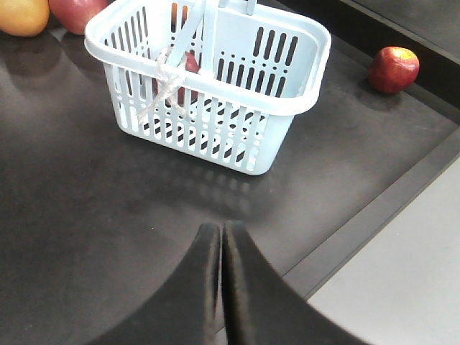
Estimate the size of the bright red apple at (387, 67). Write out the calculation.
Real size ≈ 7.3 cm
Edge pixels: (373, 60), (413, 80)
Size in the image = sqrt((413 - 373)^2 + (80 - 60)^2) = 45 px
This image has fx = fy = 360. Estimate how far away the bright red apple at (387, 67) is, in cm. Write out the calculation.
Distance = focal length * real size / size in the image = 360 * 7.3 / 45 = 58.4 cm
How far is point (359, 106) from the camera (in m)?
0.602
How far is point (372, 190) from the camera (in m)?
0.482
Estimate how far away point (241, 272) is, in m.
0.084
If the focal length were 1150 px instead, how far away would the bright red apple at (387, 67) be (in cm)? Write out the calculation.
Distance = focal length * real size / size in the image = 1150 * 7.3 / 45 = 186.6 cm
